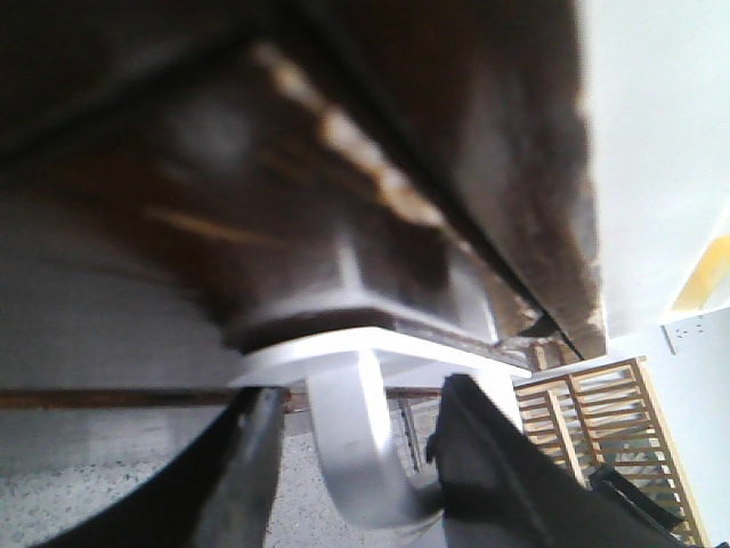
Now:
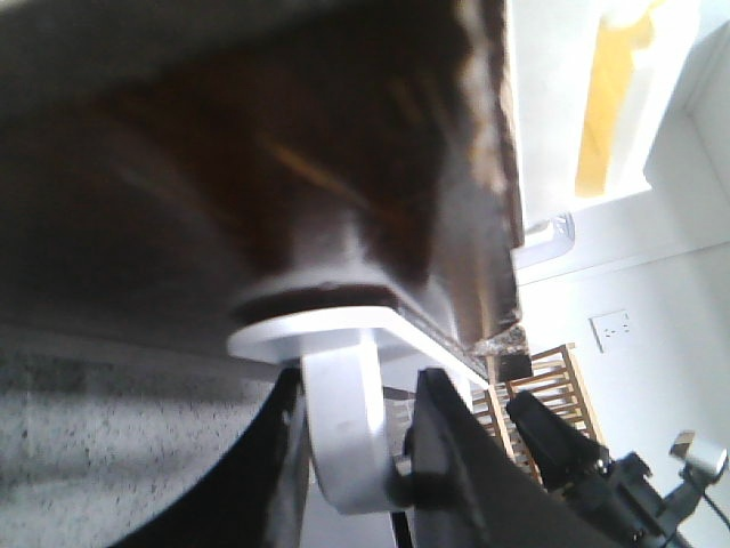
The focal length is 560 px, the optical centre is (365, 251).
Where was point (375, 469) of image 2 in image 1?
moved
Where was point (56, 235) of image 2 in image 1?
out of view
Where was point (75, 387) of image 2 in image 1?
out of view
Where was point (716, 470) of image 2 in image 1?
out of view
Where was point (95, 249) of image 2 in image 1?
out of view
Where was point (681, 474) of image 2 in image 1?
out of view
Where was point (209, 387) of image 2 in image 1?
hidden
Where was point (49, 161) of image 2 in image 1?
out of view
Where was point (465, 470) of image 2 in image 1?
on the gripper
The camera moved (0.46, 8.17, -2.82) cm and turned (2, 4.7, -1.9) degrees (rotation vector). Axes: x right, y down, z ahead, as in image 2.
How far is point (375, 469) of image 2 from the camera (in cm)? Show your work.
In image 1: it moved, so can't triangulate
Estimated depth ≈ 9.2 cm
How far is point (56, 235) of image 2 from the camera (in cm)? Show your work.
In image 1: out of view, so can't triangulate
Estimated depth ≈ 7.6 cm
